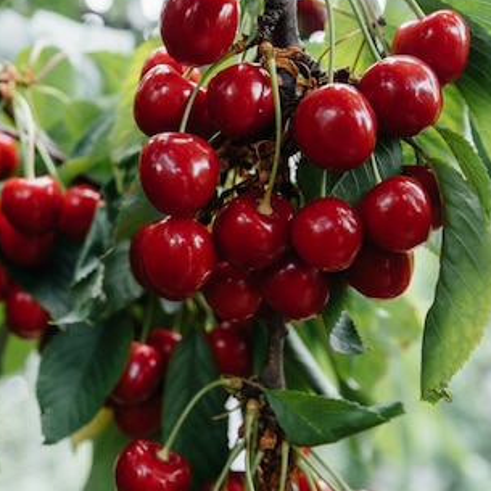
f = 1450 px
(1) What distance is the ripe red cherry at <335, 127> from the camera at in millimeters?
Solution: 378 mm
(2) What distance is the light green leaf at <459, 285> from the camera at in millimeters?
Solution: 396 mm
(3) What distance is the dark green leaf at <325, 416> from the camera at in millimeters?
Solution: 399 mm
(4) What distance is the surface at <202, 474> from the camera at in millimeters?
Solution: 463 mm
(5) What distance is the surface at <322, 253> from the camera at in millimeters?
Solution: 385 mm
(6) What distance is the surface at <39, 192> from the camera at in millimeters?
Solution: 503 mm
